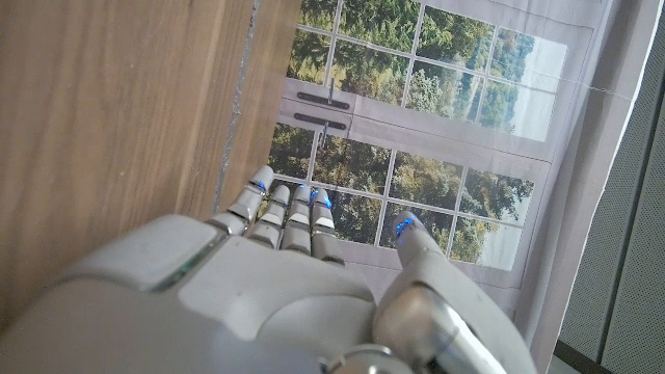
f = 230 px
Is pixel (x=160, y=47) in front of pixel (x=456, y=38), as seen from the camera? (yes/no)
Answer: Yes
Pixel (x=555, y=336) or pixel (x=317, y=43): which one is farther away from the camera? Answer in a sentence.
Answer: In this photo, of pixel (x=555, y=336) and pixel (x=317, y=43), the more distant one is pixel (x=555, y=336).
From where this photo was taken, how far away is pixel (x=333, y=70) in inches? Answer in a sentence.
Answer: Pixel (x=333, y=70) appears at a camera distance of 21.2 inches.
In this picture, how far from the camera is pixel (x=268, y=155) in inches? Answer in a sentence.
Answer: Pixel (x=268, y=155) has a depth from the camera of 20.2 inches.
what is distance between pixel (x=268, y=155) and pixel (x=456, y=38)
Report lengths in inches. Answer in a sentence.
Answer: A straight line from pixel (x=268, y=155) to pixel (x=456, y=38) would be 20.3 inches long.
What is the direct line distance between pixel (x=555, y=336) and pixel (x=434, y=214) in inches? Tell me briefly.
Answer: Straight-line distance, pixel (x=555, y=336) to pixel (x=434, y=214): 18.4 inches.
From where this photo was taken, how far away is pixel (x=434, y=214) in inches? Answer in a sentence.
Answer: In camera coordinates, pixel (x=434, y=214) has a depth of 23.2 inches.
